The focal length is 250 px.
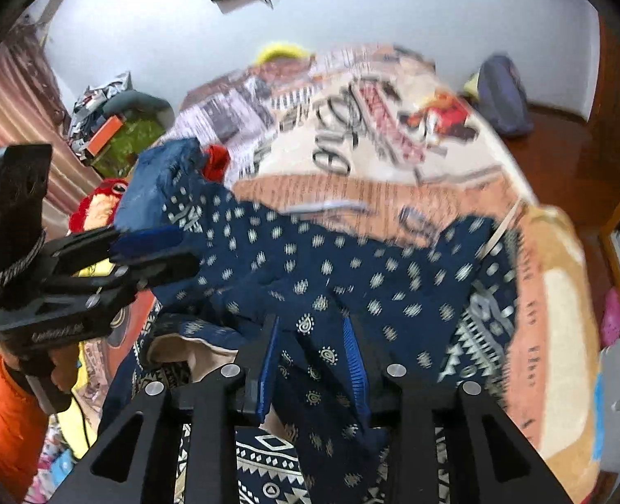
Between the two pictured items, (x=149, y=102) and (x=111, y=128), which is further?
(x=149, y=102)

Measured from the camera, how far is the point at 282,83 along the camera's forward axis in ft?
1.871

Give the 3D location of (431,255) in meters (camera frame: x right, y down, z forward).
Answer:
(0.108, 0.003, 0.207)

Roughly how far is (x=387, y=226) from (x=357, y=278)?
0.096m

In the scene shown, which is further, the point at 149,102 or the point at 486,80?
the point at 149,102

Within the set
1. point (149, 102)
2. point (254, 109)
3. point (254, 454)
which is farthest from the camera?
point (149, 102)

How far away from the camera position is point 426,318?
0.173 m

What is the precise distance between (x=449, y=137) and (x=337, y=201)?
0.848ft

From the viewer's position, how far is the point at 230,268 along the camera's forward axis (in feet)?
0.829

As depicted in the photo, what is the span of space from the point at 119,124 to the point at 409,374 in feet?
5.804

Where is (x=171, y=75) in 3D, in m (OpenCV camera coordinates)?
(-0.891, -1.152, 1.154)

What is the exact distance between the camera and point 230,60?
1.107m

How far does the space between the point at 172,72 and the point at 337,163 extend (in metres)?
1.601

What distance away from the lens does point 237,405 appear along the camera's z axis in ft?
0.207

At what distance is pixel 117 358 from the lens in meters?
0.315

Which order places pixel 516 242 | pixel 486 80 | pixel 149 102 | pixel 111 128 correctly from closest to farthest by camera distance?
pixel 516 242
pixel 486 80
pixel 111 128
pixel 149 102

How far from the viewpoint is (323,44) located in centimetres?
100.4

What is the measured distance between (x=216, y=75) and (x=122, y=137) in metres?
0.708

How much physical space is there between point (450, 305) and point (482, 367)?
0.192 ft

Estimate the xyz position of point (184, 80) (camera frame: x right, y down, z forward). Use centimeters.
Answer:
(-80.7, -111.4, 120.3)

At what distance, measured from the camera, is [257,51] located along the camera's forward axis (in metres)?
1.061

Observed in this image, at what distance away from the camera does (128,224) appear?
14.67 inches

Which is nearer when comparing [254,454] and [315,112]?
[254,454]
